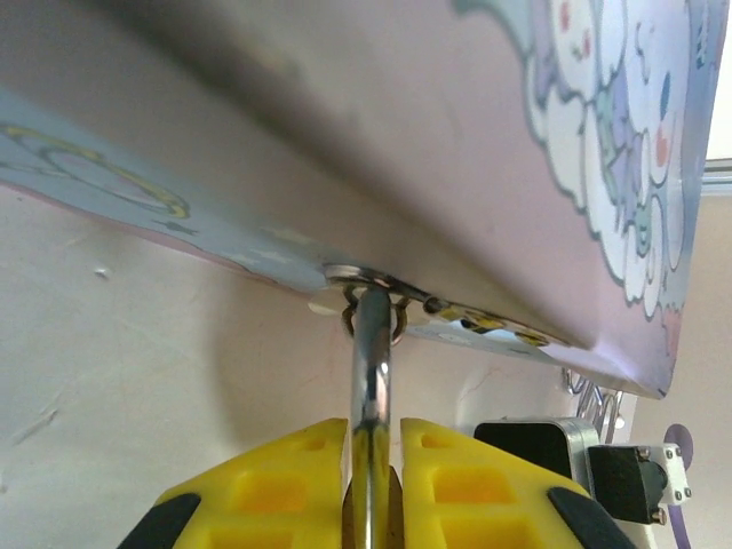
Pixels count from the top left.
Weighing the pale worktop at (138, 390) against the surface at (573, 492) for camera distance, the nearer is the surface at (573, 492).
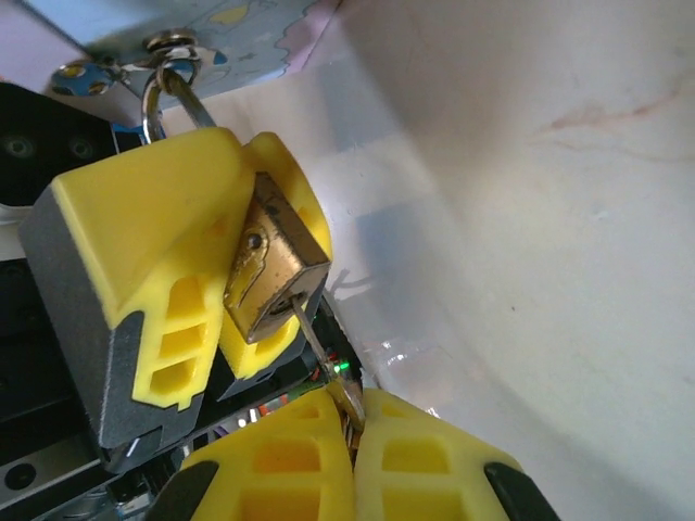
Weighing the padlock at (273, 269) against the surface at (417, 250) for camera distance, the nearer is the padlock at (273, 269).
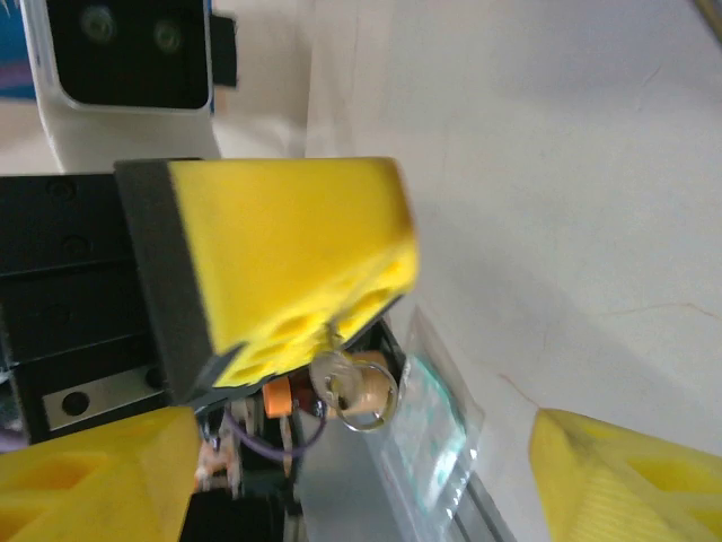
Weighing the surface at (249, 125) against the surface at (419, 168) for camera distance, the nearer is the surface at (419, 168).
